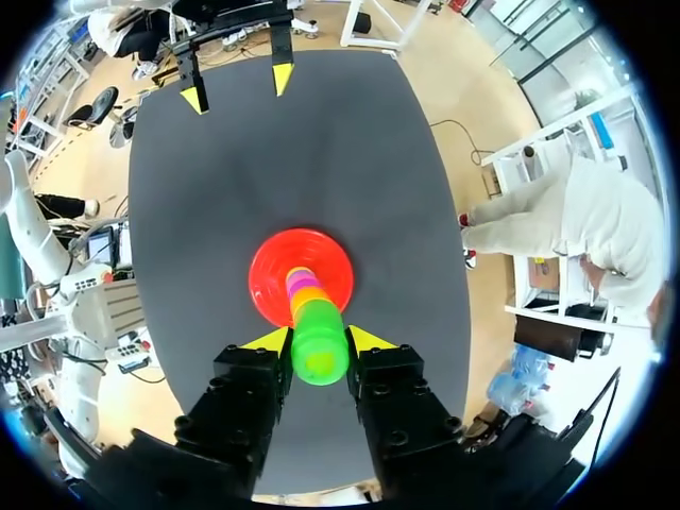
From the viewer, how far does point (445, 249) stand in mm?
410

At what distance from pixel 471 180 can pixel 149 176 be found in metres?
1.658

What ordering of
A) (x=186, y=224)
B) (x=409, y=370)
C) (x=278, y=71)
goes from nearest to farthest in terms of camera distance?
(x=409, y=370), (x=278, y=71), (x=186, y=224)

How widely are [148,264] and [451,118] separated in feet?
6.037

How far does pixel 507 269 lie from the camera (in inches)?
49.01

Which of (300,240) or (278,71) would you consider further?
(300,240)

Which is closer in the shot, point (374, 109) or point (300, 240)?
point (300, 240)

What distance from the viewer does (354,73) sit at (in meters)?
0.400

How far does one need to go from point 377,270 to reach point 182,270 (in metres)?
0.355

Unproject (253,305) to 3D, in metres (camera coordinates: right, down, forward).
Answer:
(-0.125, 0.098, 0.362)

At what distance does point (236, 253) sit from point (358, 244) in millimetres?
211

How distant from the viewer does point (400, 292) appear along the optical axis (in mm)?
395

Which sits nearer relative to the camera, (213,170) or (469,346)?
(213,170)

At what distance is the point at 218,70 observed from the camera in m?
0.358

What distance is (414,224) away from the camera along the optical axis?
40.3 cm

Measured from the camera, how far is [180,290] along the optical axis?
344mm

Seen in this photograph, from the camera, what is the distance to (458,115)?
4.164 ft

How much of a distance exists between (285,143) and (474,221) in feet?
3.972

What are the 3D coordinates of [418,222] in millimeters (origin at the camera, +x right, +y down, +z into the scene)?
(174, -49, 404)

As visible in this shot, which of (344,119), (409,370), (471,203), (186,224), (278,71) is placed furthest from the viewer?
(471,203)

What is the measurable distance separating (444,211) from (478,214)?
0.931 m

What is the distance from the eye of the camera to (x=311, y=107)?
38.5 cm

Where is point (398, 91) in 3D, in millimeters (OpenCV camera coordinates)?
(168, -365, 412)
